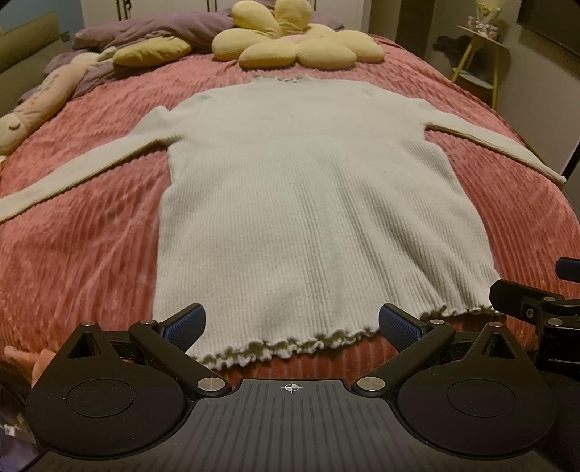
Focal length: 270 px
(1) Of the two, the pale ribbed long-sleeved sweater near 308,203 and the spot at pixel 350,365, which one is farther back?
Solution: pale ribbed long-sleeved sweater near 308,203
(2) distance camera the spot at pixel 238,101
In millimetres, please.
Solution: 448
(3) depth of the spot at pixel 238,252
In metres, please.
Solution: 0.252
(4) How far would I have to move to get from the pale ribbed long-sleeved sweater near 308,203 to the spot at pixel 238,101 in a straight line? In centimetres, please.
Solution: 29.7
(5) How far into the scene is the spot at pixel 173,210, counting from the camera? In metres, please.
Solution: 0.267
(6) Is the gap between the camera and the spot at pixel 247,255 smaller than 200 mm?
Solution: no
